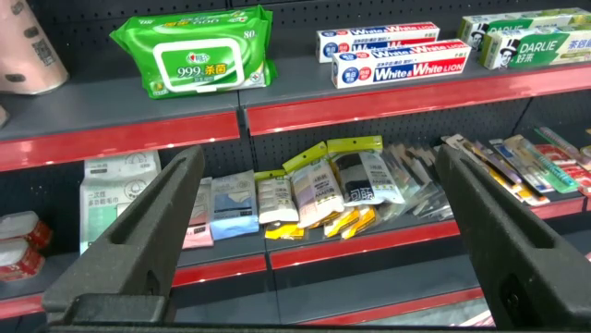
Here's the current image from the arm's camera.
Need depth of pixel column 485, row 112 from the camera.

895 mm

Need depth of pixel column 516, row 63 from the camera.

477 mm

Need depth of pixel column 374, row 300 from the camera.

973 mm

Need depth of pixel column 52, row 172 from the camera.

779 mm

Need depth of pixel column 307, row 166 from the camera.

815 mm

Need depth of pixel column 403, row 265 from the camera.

1048 mm

